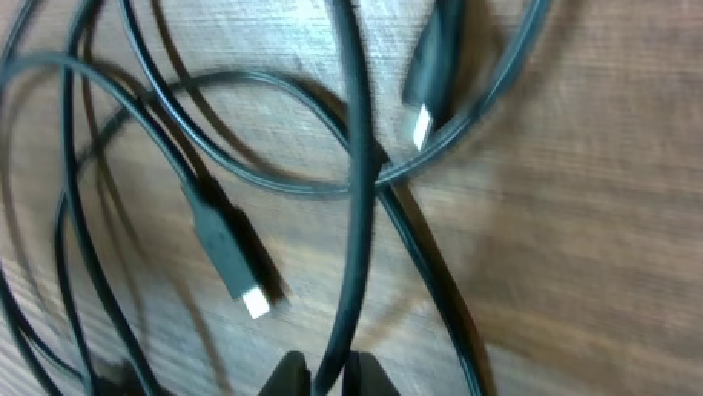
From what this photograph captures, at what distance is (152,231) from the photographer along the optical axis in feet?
0.499

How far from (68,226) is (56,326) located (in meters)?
0.049

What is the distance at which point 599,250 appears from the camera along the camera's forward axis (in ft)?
0.293

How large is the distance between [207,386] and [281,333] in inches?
1.59

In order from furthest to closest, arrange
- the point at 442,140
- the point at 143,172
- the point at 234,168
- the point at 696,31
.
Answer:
the point at 143,172
the point at 234,168
the point at 442,140
the point at 696,31

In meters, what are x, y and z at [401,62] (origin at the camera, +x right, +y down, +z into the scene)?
(0.010, -0.027, 0.101)

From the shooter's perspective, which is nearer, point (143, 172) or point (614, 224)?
point (614, 224)

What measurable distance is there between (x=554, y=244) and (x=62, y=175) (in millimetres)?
161

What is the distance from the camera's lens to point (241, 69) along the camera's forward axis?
0.397 feet

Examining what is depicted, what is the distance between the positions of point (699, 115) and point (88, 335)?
0.198 metres

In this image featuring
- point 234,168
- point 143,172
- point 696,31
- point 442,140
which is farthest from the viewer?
point 143,172

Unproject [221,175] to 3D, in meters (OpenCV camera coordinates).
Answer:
(-0.035, -0.006, 0.132)

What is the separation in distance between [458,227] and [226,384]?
0.091 metres

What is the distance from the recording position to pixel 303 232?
12.2 centimetres

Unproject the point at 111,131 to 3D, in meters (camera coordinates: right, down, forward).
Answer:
(-0.075, -0.021, 0.152)

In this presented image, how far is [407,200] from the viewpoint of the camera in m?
0.106

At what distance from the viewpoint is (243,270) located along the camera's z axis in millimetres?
131

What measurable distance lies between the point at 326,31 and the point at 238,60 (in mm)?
26

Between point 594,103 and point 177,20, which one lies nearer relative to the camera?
point 594,103

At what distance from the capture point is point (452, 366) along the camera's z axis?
0.109 meters

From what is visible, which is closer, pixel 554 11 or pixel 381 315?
pixel 554 11

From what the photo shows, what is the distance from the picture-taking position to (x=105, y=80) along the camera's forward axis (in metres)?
0.144

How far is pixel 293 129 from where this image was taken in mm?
117
